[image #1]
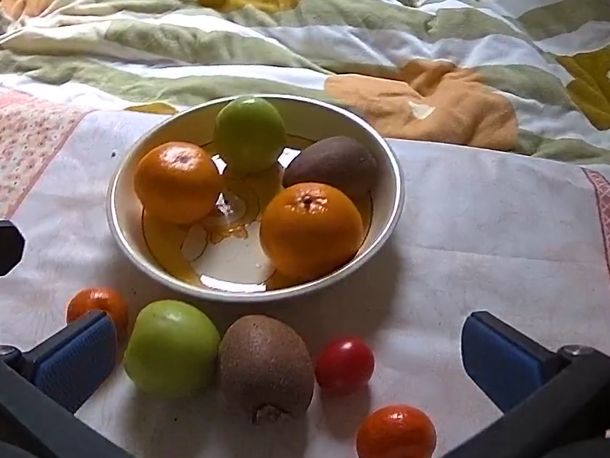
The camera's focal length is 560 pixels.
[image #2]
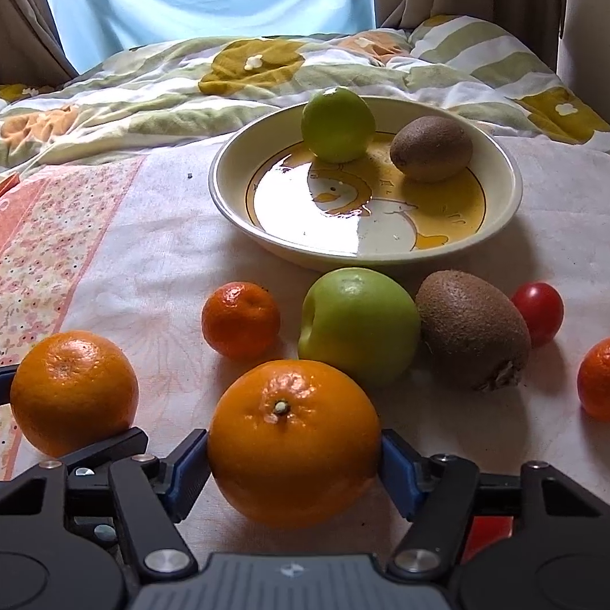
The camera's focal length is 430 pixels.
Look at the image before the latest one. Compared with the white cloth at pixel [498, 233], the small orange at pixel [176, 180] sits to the left in the photo.
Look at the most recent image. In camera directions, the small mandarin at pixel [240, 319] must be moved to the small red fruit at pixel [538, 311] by 14.2 cm to the right, 0.4 cm up and 1.3 cm back.
